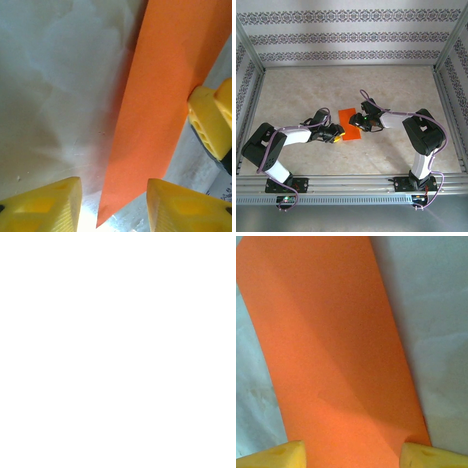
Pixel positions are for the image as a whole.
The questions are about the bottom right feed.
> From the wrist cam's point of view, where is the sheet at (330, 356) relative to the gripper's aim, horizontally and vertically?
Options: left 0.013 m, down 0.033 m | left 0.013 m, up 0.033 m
left 0.013 m, up 0.033 m
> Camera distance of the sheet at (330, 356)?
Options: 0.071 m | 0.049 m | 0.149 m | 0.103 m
0.103 m
